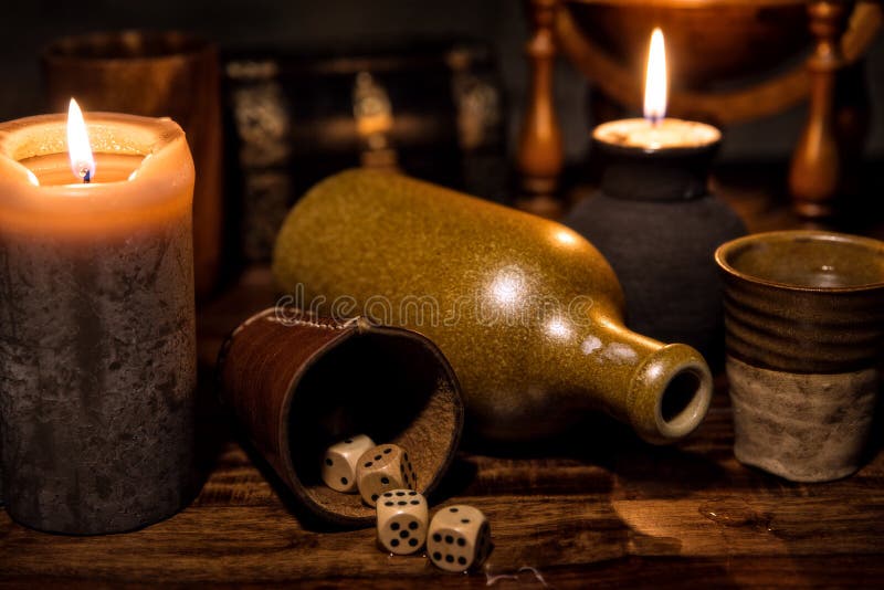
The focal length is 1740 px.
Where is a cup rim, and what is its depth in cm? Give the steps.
Pixel: (94, 38)
Endpoints: (41, 51), (211, 42)
Apparent size = sqrt((211 - 41)**2 + (51 - 42)**2) = 170 px
Physical size ~ 8.9 cm
Distance from the camera = focal length * physical size / apparent size = 1740 * 8.9 / 170 = 91.1 cm
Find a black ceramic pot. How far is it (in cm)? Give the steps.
Pixel: (662, 240)
Endpoints: (633, 147), (711, 364)
Apparent size = sqrt((711 - 633)**2 + (364 - 147)**2) = 231 px
Physical size ~ 10.1 cm
Distance from the camera = focal length * physical size / apparent size = 1740 * 10.1 / 231 = 76.1 cm
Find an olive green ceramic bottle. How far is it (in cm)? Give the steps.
Pixel: (488, 306)
Endpoints: (296, 207), (704, 412)
Apparent size = sqrt((704 - 296)**2 + (412 - 207)**2) = 457 px
Physical size ~ 18.8 cm
Distance from the camera = focal length * physical size / apparent size = 1740 * 18.8 / 457 = 71.6 cm
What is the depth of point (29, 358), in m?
0.65
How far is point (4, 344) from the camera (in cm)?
65.7
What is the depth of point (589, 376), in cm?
68.7
